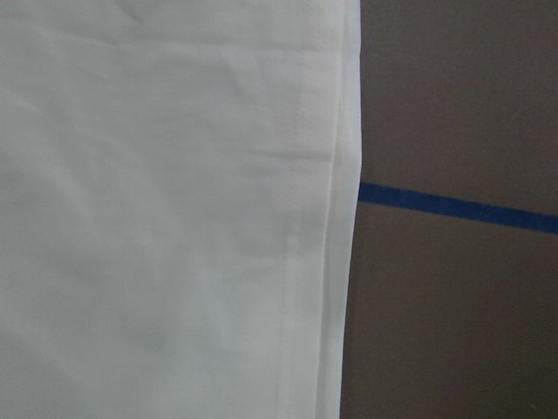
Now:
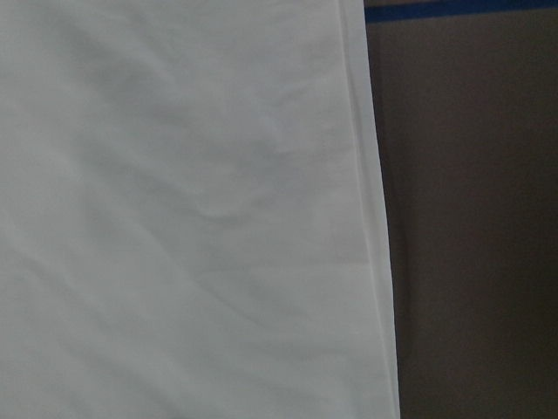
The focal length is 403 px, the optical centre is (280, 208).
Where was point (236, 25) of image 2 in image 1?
[201, 168]
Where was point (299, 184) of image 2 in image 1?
[237, 395]
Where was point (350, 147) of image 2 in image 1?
[311, 355]
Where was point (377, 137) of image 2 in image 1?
[343, 347]
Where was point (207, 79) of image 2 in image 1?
[142, 229]
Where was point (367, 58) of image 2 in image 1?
[352, 249]
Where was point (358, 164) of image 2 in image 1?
[316, 379]
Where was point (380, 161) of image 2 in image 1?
[342, 377]
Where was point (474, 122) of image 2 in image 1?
[450, 348]
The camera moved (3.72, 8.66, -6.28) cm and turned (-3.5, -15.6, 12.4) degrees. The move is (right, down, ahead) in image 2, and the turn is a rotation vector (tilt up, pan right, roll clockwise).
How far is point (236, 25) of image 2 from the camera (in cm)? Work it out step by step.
In image 1: (201, 168)
Lens distortion: small
Without the rotation = (201, 168) rotated by (3.5, 15.6, -12.4) degrees = (301, 150)
Disparity in y = 150 - 25 = 125 px
Pixels from centre = 150 - 208 = -58 px
Depth = (focal length * move down - pixels from centre * move ahead) / disparity = (403 * 8.66 - (-58) * (-6.28)) / 125 = (3489.98 - 364.24) / 125 = 3125.74 / 125 = 25.0 cm
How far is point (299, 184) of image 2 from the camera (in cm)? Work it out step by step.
In image 1: (237, 395)
Lens distortion: small
Without the rotation = (237, 395) rotated by (3.5, 15.6, -12.4) degrees = (385, 362)
Disparity in y = 362 - 184 = 178 px
Pixels from centre = 362 - 208 = 154 px
Depth = (focal length * move down - pixels from centre * move ahead) / disparity = (403 * 8.66 - 154 * (-6.28)) / 178 = (3489.98 - (-967.12)) / 178 = 4457.1 / 178 = 25.0 cm
